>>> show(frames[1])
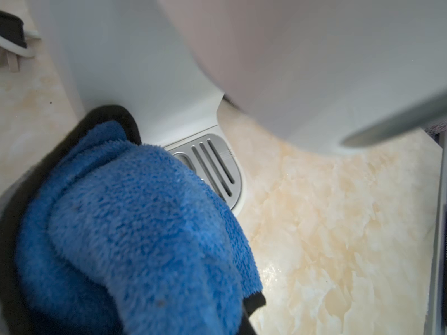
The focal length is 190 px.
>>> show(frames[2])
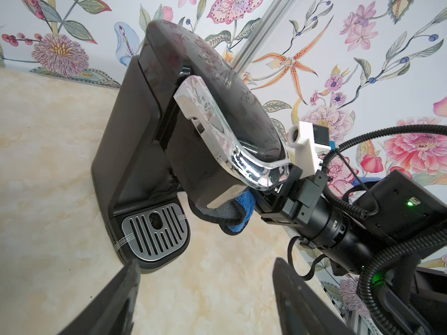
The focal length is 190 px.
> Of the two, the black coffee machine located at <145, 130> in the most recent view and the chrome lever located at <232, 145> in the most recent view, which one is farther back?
black coffee machine
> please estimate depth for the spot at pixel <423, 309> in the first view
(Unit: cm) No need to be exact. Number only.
25
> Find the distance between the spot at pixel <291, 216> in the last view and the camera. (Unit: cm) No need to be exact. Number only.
21
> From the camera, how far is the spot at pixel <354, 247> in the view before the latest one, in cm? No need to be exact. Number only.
24
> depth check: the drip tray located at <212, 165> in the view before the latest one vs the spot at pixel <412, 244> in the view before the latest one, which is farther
spot at pixel <412, 244> in the view before the latest one
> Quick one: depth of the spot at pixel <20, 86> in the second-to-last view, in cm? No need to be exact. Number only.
16
